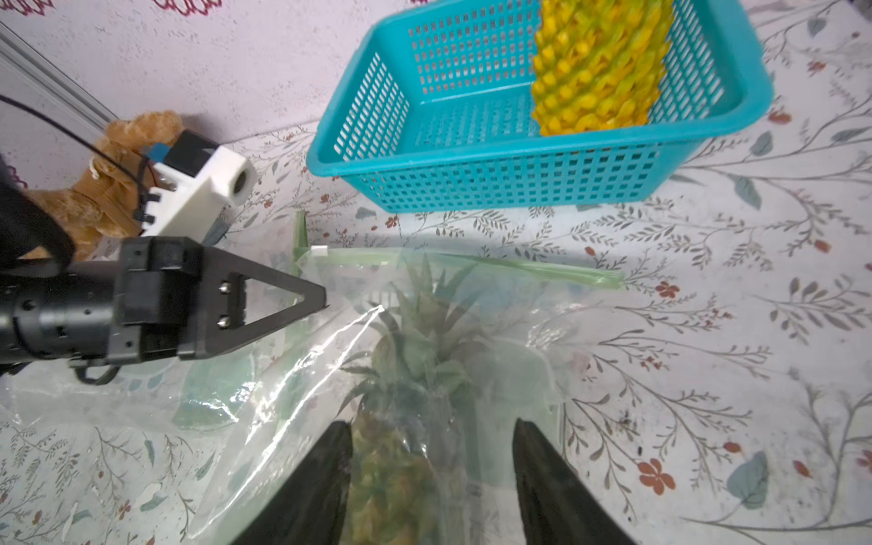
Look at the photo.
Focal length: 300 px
Which way should the end effector shift to line up with the pineapple near (601, 40), left or right?
a: left
b: right
b
Is the basket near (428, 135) less than 600 millimeters from where the fingers end?
a: No
b: Yes
b
Estimate how much forward motion is left before the fingertips draw level with the pineapple near (601, 40).
a: 218 millimeters
b: 384 millimeters
a
